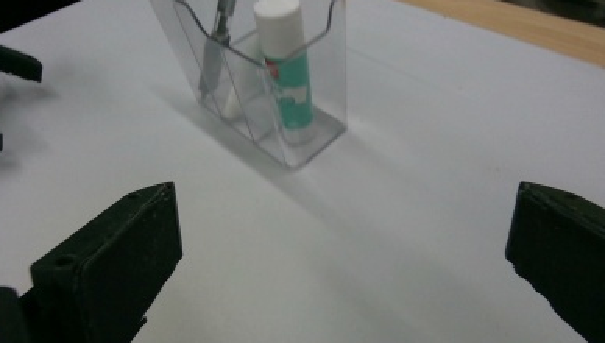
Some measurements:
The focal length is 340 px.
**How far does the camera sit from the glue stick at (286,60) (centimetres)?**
17.0 centimeters

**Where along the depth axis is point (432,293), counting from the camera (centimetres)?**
17.5 centimeters

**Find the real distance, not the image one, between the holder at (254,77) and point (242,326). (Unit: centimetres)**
13.1 centimeters

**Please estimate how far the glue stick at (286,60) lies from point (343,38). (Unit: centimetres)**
4.2 centimeters

